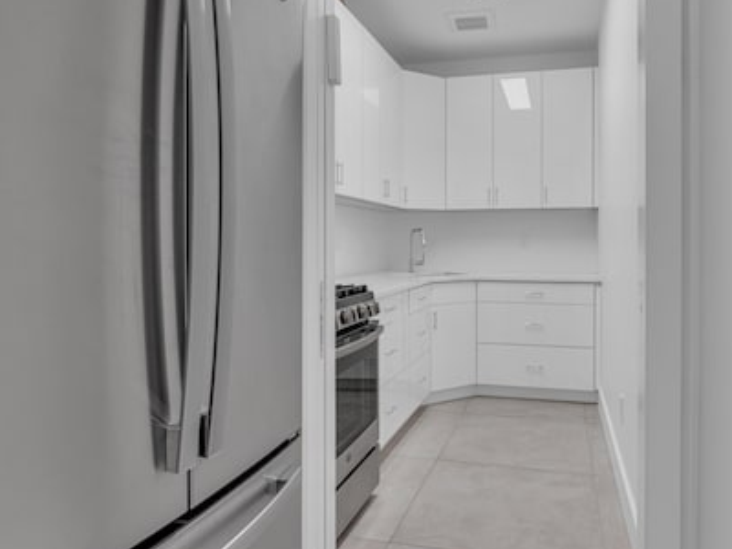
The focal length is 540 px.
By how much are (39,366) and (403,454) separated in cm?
273

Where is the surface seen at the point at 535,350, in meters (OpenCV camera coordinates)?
(1.29, 0.57, 4.00)

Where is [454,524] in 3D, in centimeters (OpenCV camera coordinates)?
(39, 105, 234)

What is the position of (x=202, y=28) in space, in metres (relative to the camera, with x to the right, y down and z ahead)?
(-0.23, -0.36, 0.80)

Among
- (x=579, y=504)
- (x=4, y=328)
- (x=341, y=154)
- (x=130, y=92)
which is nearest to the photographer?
(x=4, y=328)

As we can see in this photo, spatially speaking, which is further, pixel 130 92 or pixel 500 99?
pixel 500 99

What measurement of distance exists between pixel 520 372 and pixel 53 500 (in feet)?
12.3

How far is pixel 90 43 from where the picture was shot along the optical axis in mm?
674

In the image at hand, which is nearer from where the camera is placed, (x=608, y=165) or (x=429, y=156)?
(x=608, y=165)

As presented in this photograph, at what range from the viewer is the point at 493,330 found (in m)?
4.12

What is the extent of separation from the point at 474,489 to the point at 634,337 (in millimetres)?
1105

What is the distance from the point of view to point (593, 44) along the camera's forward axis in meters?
4.19

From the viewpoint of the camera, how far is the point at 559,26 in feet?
12.5

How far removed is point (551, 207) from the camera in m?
4.25

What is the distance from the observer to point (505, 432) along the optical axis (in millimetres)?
3405

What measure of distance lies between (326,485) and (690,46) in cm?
137

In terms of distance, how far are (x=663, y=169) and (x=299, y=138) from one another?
80 cm

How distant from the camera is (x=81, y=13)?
2.17ft

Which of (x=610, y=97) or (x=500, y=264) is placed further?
(x=500, y=264)

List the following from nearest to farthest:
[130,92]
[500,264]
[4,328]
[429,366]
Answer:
[4,328], [130,92], [429,366], [500,264]

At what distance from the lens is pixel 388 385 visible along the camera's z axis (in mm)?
3042

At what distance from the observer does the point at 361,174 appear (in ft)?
11.2

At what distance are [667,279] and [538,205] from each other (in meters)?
3.31
